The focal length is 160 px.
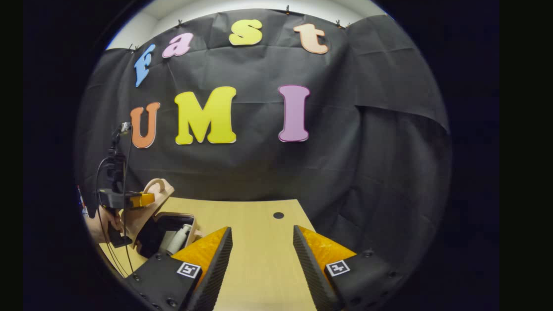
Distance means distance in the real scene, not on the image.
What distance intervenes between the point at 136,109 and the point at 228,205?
0.95m

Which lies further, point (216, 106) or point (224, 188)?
point (224, 188)

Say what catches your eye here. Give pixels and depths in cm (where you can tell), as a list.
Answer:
- cable (98, 177)
- wooden table (256, 255): 45.1 cm
- white bottle (178, 239): 41.8 cm
- suitcase (154, 211)

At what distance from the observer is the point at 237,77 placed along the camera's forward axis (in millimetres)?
697

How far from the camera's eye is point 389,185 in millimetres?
738

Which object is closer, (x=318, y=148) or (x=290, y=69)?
(x=290, y=69)

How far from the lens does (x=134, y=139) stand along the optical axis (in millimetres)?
716

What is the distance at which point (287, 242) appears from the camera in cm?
53.2

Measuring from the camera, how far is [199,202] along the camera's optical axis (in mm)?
804

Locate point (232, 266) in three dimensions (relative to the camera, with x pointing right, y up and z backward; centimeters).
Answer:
(-13.8, -42.5, -38.2)

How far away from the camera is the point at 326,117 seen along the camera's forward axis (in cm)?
83.2

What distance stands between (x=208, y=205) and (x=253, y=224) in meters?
0.32

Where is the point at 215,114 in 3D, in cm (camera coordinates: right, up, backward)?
(-30.5, 23.7, -72.4)

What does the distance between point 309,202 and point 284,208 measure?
7.91 inches

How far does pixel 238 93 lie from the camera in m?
0.71

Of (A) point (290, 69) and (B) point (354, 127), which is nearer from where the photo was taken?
(A) point (290, 69)

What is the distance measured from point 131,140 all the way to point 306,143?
1.16m

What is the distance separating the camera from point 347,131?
885mm
